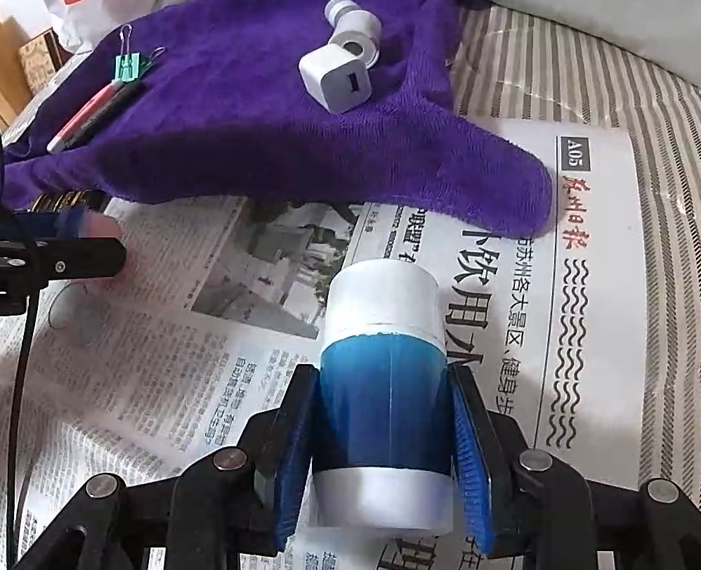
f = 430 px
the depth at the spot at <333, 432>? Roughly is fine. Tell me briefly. About 10 cm.
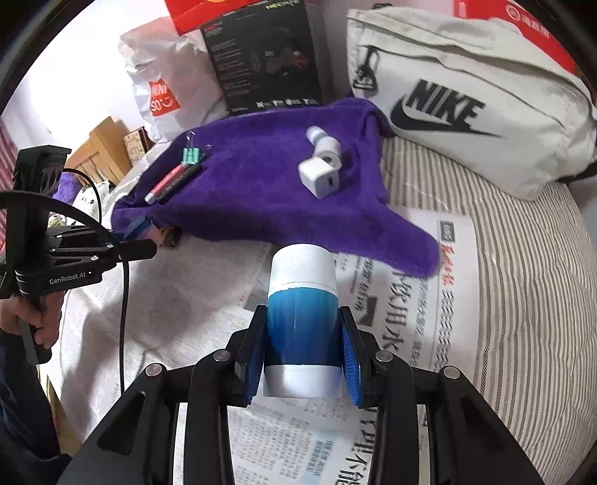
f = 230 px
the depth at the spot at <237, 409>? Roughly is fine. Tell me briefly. About 12 cm.
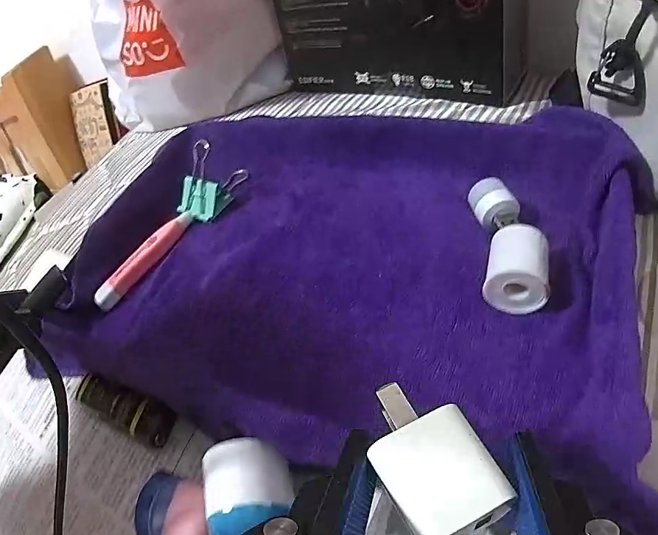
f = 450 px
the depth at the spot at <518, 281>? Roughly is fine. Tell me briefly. About 18 cm.
